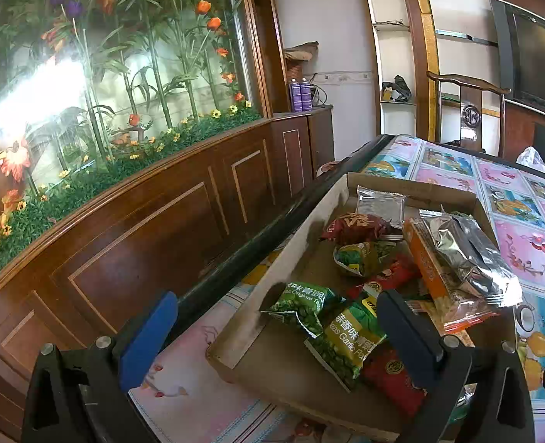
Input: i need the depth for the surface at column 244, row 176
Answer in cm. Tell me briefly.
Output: It's about 121.7 cm away.
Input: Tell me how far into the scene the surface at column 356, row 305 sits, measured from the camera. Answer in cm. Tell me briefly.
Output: About 15.6 cm from the camera.
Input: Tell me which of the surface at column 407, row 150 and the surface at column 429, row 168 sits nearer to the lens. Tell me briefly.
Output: Pretty sure it's the surface at column 429, row 168.
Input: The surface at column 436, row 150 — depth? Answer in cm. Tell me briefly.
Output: That's 48.3 cm.
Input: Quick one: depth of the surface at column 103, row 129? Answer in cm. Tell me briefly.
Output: The depth is 64.3 cm.
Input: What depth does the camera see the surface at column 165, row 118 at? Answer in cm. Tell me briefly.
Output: Somewhere near 85.4 cm.
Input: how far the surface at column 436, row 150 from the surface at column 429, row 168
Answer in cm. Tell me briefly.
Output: About 14.2 cm, straight-line.
